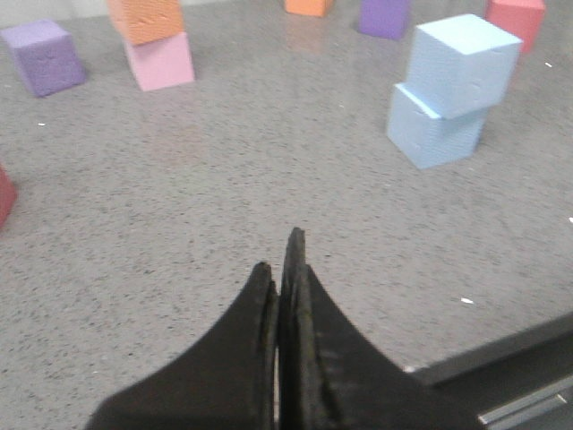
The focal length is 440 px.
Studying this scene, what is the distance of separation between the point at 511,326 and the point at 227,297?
7.64 inches

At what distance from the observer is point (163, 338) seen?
290mm

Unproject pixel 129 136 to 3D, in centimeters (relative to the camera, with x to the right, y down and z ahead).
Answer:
(-16.2, -6.0, 45.2)

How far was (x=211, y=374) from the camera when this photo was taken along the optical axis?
66mm

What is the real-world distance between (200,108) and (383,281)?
285mm

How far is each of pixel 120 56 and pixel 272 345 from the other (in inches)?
22.35

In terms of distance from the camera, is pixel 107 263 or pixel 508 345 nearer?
pixel 508 345

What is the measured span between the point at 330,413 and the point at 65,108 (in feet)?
1.675

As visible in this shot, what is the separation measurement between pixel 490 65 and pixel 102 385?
362mm

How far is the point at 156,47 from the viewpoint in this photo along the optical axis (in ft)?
1.600

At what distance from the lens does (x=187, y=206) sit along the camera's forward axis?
0.378 m

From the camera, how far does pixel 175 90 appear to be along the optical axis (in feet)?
1.705

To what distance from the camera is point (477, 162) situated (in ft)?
1.385

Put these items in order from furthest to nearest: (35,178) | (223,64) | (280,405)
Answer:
(223,64) → (35,178) → (280,405)

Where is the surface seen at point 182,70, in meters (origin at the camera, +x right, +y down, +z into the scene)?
(-0.123, -0.147, 0.518)

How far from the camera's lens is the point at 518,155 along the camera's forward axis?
431 mm

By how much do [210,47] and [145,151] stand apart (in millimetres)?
234

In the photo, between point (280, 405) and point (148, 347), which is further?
point (148, 347)

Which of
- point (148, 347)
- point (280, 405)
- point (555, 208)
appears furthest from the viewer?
point (555, 208)

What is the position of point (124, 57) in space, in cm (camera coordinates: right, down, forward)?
(-21.3, -17.9, 57.6)

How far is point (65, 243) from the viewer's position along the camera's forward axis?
1.145ft

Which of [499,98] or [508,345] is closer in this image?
[508,345]

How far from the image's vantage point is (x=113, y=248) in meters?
0.345
